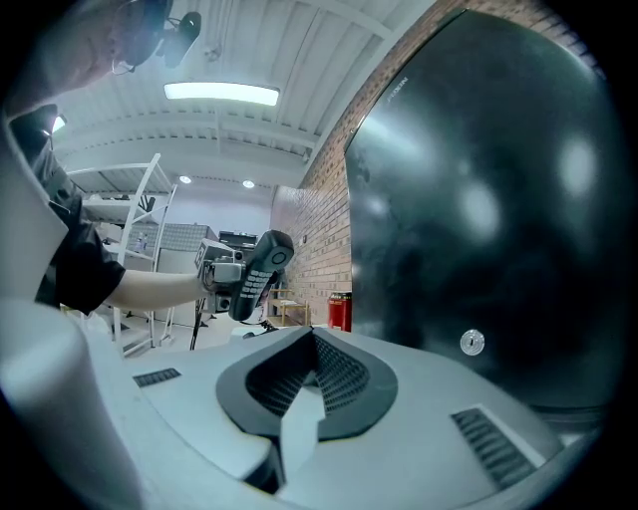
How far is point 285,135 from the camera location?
165.6cm

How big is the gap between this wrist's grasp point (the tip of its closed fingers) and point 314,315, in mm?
1329

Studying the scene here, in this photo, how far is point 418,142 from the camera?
0.454 feet

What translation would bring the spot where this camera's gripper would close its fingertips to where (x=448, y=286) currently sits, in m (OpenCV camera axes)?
(0.126, -0.024, 0.005)

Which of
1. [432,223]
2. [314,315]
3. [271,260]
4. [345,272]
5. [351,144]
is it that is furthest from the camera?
[314,315]

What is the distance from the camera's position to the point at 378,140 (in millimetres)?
209

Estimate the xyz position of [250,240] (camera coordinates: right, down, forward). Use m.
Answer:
(-2.534, -0.519, 5.361)

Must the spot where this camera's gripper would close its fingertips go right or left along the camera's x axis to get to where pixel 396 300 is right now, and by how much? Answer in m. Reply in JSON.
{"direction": "right", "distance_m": 0.103}

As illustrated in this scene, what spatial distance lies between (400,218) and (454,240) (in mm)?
75

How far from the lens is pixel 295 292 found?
1933mm

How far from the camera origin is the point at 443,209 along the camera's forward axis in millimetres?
119

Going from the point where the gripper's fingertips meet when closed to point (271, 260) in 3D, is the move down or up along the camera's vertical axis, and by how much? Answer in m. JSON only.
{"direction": "up", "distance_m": 0.045}

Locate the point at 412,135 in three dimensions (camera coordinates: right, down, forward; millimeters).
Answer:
(120, -152, 145)

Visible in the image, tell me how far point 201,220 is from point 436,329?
5.75m

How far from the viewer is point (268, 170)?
205.0 cm

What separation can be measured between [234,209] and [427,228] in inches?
218.45

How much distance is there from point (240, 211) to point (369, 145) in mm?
5363

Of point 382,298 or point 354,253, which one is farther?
point 354,253

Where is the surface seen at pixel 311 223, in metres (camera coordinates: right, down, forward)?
(-0.074, -0.336, 1.620)

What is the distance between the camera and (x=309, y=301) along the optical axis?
4.833ft

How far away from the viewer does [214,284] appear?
0.819 ft

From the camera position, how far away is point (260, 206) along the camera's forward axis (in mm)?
4937

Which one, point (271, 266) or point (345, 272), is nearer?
point (271, 266)

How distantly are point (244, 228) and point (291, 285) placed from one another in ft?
11.76

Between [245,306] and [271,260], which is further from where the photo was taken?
[245,306]

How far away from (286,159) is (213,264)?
236.8 centimetres

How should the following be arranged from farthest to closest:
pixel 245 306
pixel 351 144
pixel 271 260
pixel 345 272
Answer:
1. pixel 345 272
2. pixel 351 144
3. pixel 245 306
4. pixel 271 260
